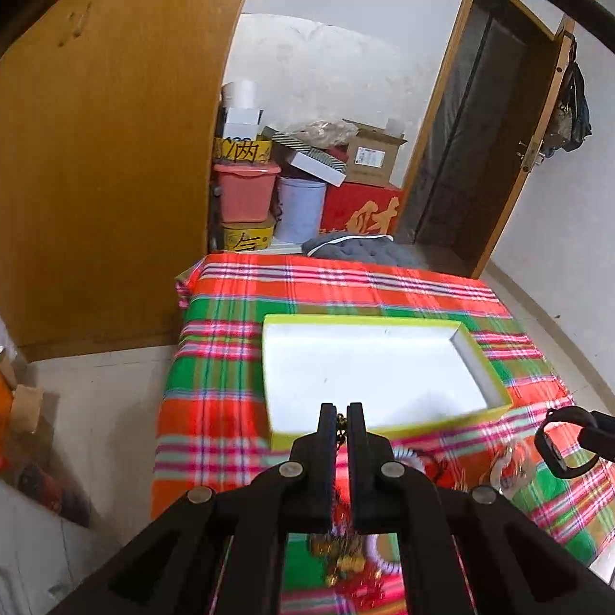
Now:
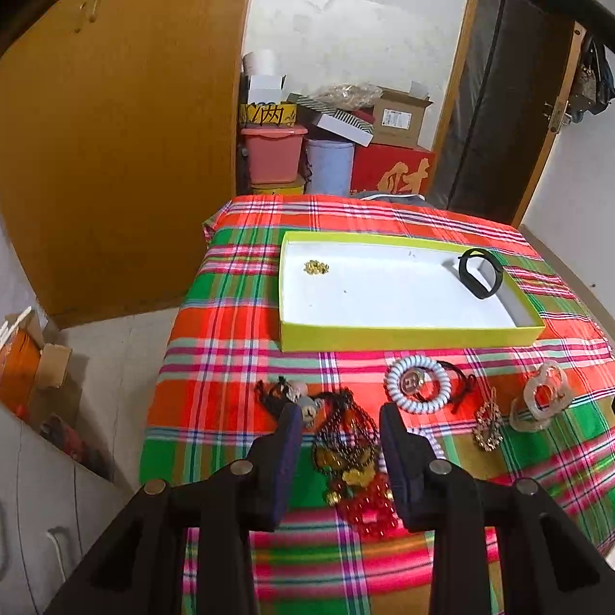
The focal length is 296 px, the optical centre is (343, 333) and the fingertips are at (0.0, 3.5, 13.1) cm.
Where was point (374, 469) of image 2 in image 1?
[364, 557]
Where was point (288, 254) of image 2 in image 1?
[269, 342]
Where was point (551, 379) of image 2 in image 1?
[515, 455]
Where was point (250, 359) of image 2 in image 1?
[242, 458]
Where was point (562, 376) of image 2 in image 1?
[526, 450]
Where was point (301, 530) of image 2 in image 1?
[305, 606]
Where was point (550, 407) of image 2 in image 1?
[514, 485]
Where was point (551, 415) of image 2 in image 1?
[516, 490]
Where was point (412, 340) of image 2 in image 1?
[390, 434]
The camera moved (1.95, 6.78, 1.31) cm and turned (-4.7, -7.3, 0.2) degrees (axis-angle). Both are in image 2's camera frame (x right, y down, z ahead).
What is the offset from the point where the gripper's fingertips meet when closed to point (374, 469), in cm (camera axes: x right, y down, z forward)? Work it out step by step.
Match in image 1: (364, 557)
Lens distortion: too large to triangulate
Depth by eye ≈ 18.3 cm
Right of the camera ≈ 2.1 cm
Down from the camera ≈ 9.1 cm
From the fingertips = (right, down, depth) - fingertips = (2.1, 9.1, 18.3) - (0.0, 3.5, 13.1) = (2.1, 5.6, 5.2) cm
Would closing now pinch that exact spot? no
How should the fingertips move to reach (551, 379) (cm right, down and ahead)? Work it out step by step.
Match in image 1: (515, 455)
Lens distortion: too large to triangulate
Depth by eye ≈ 25.3 cm
Right of the camera ≈ 21.9 cm
Down from the camera ≈ 4.9 cm
From the fingertips = (right, down, depth) - fingertips = (21.9, 4.9, 25.3) - (0.0, 3.5, 13.1) = (21.9, 1.4, 12.2) cm
Would closing now pinch that exact spot? no
